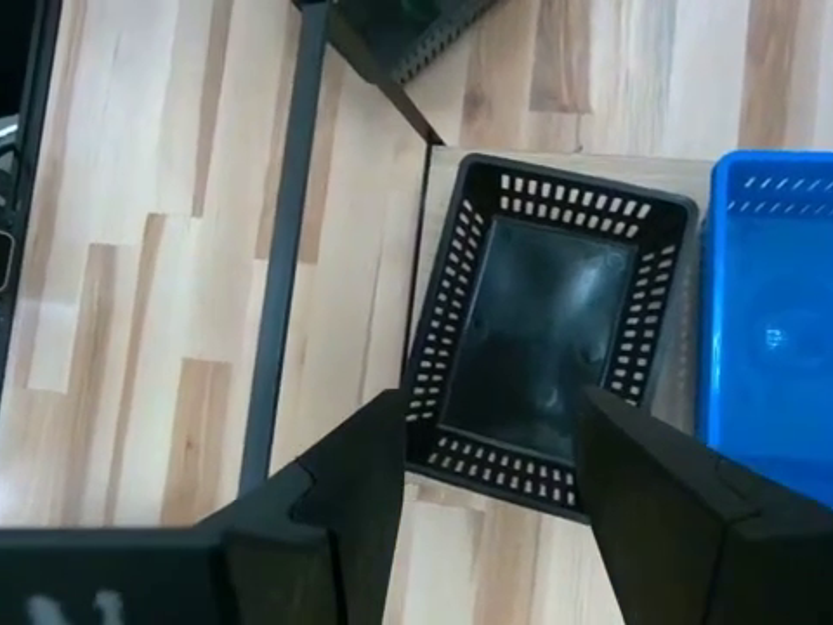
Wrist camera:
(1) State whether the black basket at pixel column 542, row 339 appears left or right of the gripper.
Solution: Right
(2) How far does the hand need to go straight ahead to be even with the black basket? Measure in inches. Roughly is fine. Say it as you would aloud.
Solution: Eight inches
